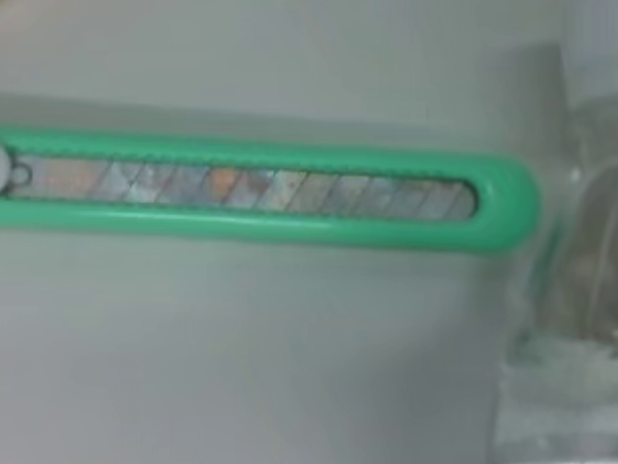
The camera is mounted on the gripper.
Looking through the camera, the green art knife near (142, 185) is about 0.18 metres away.
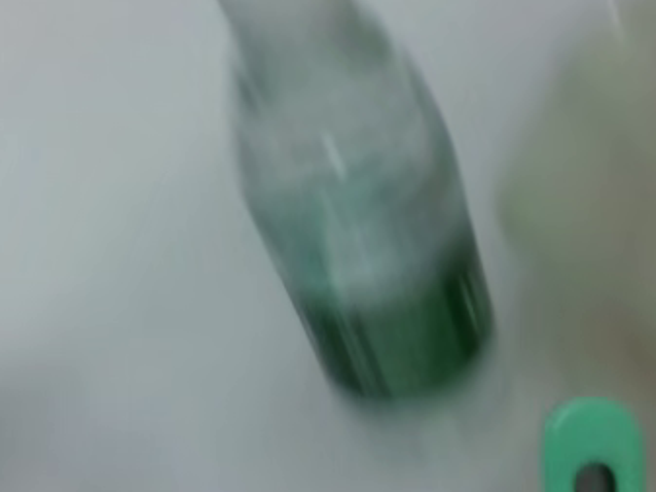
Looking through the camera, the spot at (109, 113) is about 0.53 metres away.
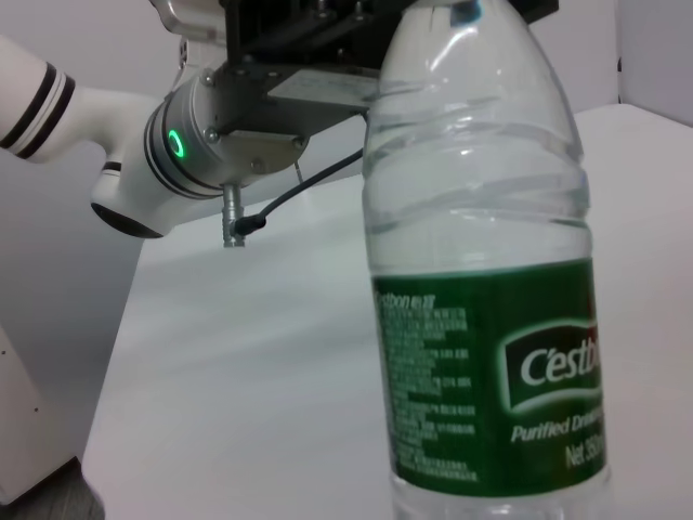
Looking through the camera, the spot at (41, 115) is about 0.40 metres away.
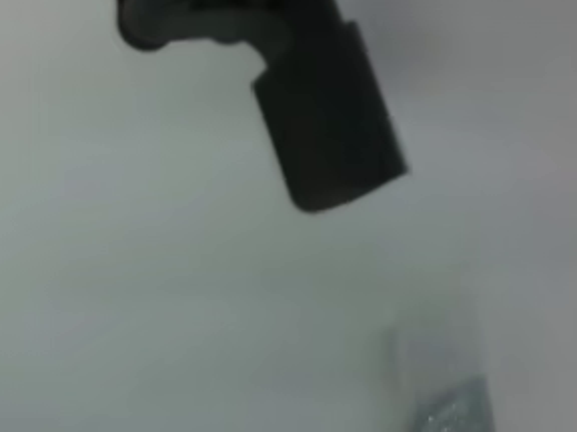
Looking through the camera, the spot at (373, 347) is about 0.22 metres away.
